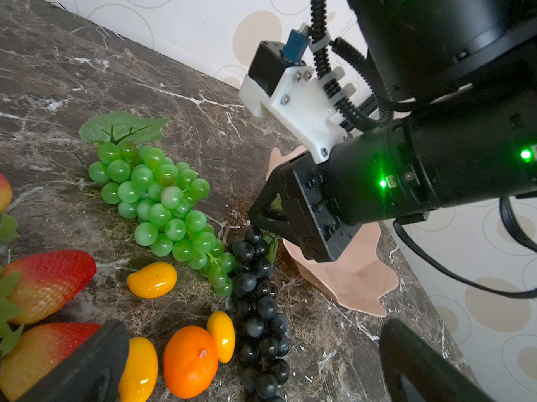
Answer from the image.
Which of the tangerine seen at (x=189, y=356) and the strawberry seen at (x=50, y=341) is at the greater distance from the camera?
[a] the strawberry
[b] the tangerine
[b] the tangerine
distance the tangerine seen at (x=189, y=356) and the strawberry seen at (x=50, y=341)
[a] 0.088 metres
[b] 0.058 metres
[a] 0.088 metres
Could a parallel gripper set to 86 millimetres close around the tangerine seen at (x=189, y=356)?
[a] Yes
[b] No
[a] Yes
